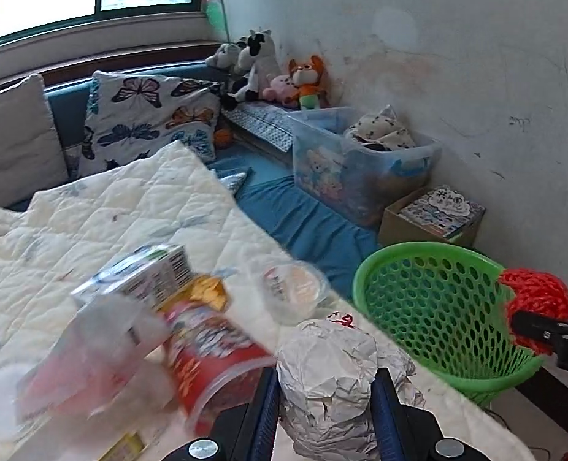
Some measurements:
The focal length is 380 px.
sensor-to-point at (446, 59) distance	39 inches
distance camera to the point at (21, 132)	47 inches
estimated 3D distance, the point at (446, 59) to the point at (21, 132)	60 inches
